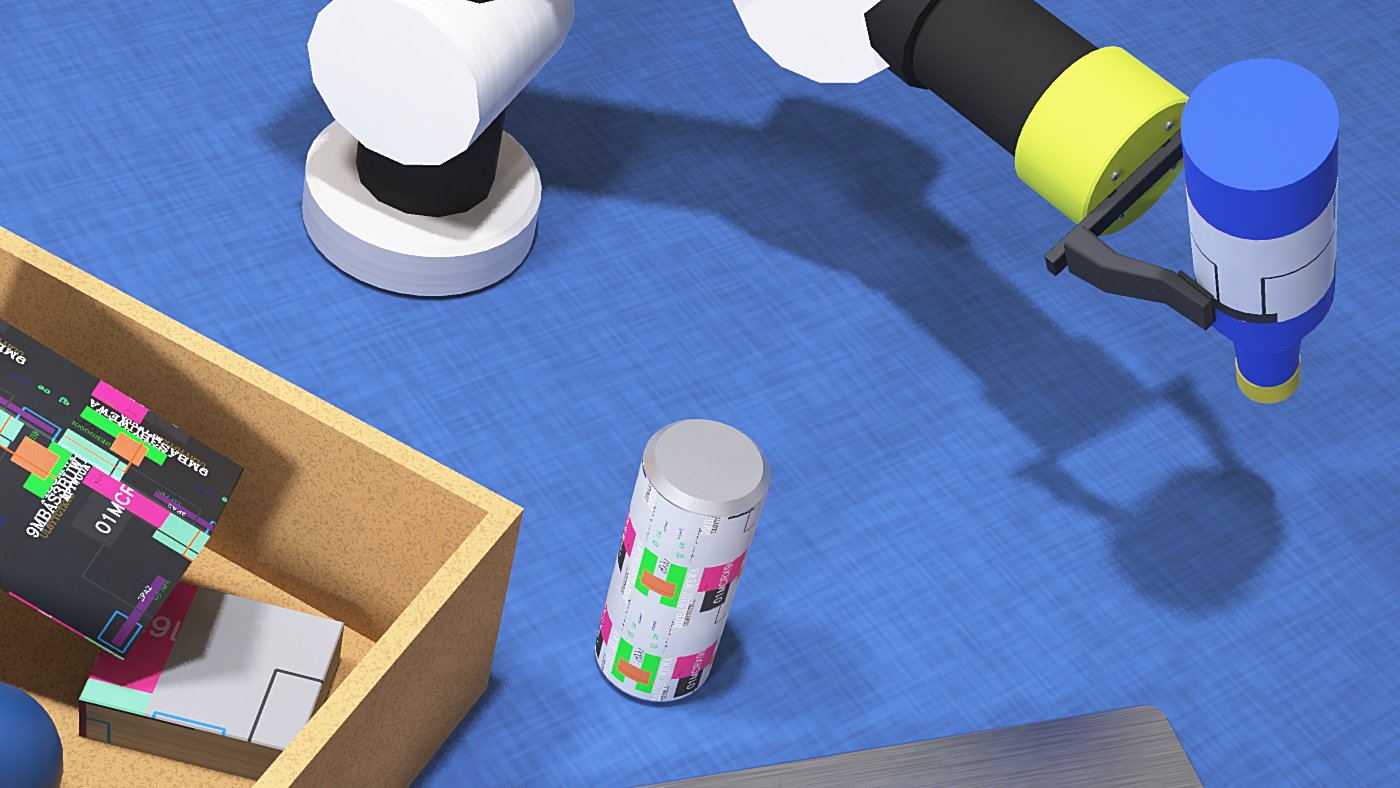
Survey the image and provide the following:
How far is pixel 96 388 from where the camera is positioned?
0.885m

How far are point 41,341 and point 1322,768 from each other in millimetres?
609

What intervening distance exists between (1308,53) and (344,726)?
2.954ft

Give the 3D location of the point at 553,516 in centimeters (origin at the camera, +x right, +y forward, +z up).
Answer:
(-6.9, 104.3, -5.8)

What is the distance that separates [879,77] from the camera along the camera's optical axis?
133.6 cm

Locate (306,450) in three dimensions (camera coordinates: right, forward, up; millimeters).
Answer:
(-162, 911, -23)

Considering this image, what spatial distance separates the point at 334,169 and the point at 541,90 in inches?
6.89

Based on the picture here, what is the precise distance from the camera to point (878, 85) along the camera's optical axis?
1.330 m

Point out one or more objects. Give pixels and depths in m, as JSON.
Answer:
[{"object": "can", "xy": [680, 558], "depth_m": 0.905}, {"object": "box", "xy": [214, 681], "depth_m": 0.906}]

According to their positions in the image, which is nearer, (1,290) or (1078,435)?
(1,290)

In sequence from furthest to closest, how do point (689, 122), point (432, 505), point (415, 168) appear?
point (689, 122) → point (415, 168) → point (432, 505)

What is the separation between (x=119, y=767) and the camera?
0.900m

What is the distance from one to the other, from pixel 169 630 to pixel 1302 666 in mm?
533

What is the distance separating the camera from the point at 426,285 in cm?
111.9

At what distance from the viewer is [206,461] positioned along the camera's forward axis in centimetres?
89.3

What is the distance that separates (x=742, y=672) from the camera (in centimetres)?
100.0

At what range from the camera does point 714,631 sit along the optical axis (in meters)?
0.952

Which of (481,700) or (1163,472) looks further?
(1163,472)
